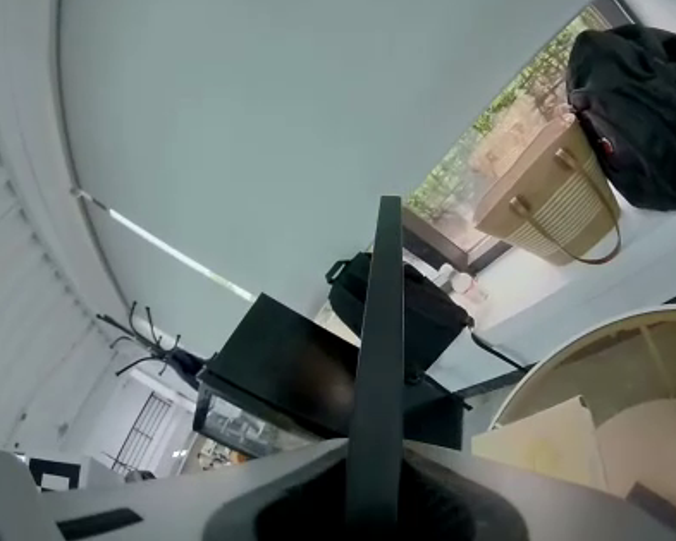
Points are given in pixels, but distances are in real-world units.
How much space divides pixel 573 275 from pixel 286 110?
93.6 centimetres

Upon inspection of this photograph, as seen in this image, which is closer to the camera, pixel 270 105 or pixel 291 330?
pixel 270 105

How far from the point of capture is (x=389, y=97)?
634 mm

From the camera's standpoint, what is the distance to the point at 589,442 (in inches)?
8.27

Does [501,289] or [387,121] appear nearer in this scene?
[387,121]

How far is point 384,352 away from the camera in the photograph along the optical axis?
3.74 inches

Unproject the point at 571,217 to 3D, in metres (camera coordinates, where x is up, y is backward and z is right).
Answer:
(0.147, -0.472, 0.540)

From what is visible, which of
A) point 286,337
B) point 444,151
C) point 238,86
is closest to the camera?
point 444,151

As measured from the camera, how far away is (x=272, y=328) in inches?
37.66

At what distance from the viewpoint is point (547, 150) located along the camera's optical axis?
0.443m

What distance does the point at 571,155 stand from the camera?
16.40 inches

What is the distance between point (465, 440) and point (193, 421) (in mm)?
1199

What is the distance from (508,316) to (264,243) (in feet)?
3.307

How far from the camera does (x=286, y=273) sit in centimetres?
125.1

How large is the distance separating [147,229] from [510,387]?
2.098 metres

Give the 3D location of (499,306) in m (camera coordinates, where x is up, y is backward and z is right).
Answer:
(-0.105, -0.731, 0.517)

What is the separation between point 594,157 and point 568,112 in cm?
11.6

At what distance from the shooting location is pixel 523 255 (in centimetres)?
75.0

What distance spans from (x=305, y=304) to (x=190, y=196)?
76.1 cm

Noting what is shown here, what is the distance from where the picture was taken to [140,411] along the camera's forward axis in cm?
478.4

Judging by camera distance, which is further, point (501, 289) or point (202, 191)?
point (202, 191)

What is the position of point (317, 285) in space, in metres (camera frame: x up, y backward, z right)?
(-0.072, -1.231, -0.098)

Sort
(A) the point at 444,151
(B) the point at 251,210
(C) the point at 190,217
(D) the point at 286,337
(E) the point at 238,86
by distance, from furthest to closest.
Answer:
(C) the point at 190,217 > (B) the point at 251,210 > (D) the point at 286,337 > (E) the point at 238,86 > (A) the point at 444,151
